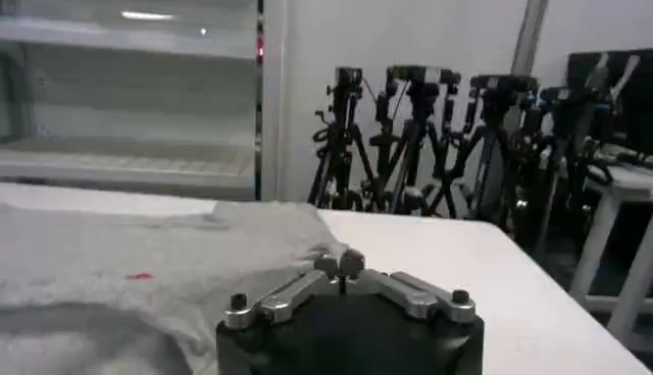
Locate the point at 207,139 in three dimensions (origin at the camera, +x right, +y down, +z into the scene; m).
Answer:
(-0.485, -0.216, 1.329)

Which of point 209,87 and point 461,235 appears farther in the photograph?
point 209,87

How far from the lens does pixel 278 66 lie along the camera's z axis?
1.249 meters

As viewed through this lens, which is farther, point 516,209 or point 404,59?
point 404,59

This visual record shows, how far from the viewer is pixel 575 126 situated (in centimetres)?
114.9

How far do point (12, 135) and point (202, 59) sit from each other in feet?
2.449

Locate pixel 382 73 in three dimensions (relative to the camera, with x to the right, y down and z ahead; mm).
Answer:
(229, -535, 1503)

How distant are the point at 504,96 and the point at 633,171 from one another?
22.49 inches

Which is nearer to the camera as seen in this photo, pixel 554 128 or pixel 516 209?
pixel 516 209

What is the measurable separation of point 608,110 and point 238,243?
1194mm

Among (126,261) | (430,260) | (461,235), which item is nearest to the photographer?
(126,261)

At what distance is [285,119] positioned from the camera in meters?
1.474

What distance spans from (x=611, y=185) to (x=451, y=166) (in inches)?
21.71

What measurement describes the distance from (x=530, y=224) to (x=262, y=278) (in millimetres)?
1138

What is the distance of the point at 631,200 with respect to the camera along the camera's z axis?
1.031 metres

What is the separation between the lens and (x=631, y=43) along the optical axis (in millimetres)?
1526

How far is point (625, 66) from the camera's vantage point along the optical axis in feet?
4.020

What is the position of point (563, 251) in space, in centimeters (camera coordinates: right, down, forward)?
(91.0, 22.3, 130.7)

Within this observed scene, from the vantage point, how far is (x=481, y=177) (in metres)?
1.139

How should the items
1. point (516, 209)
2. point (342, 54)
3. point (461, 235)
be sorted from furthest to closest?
point (342, 54) → point (516, 209) → point (461, 235)

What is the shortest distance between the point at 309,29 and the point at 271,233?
46.27 inches

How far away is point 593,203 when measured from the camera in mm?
1154

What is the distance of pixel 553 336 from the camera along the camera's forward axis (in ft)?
1.143
